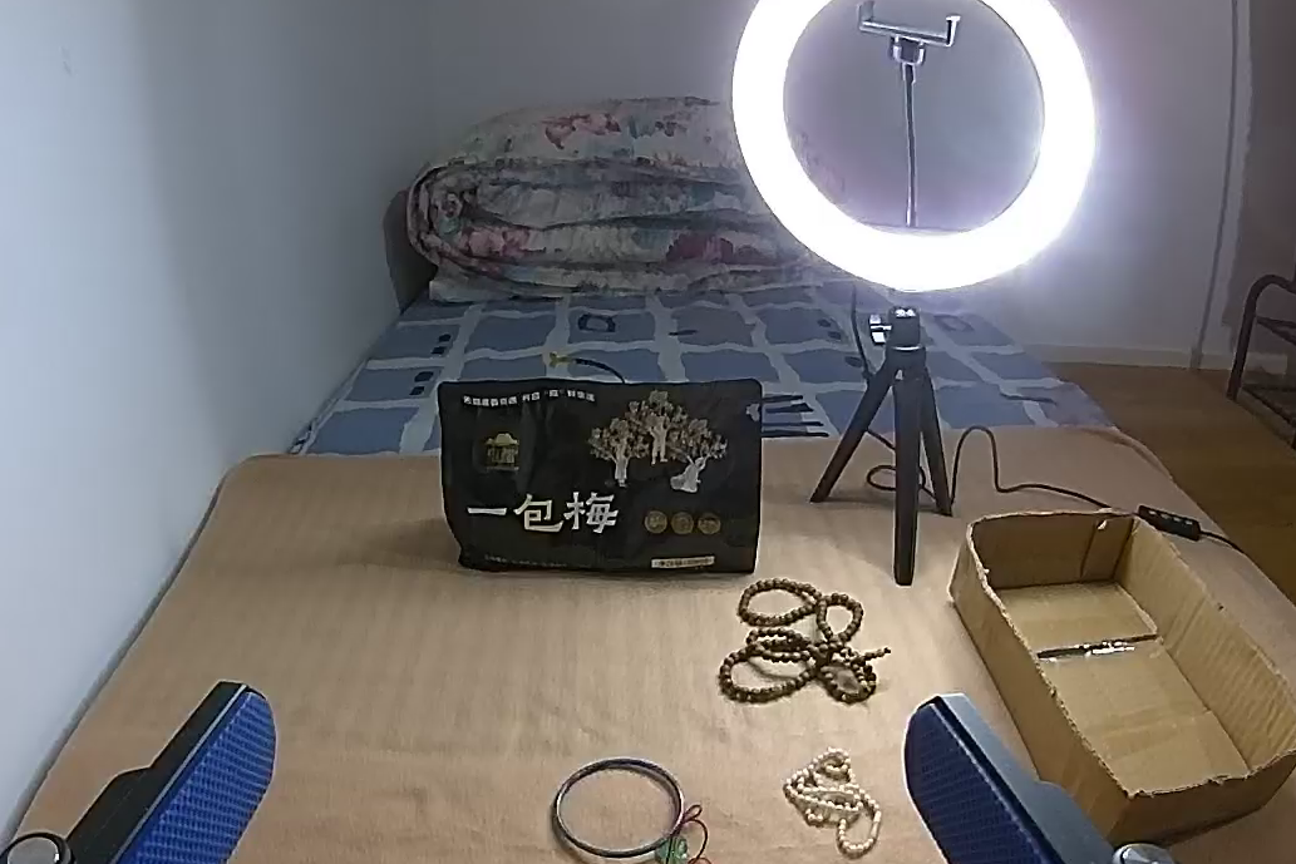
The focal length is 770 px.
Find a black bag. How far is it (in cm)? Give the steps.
Location: (555, 474)
Endpoints: (441, 474), (759, 476)
Span in pixels = sqrt((759 - 441)^2 + (476 - 474)^2) = 318 px
Real span ≈ 23.5 cm
Distance from the camera = focal length * real span / span in pixels = 770 * 23.5 / 318 = 56.9 cm
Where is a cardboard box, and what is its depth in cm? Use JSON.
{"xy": [1141, 695], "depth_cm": 40.6}
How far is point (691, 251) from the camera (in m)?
1.282
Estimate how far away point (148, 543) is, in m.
0.578
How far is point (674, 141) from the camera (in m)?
1.179
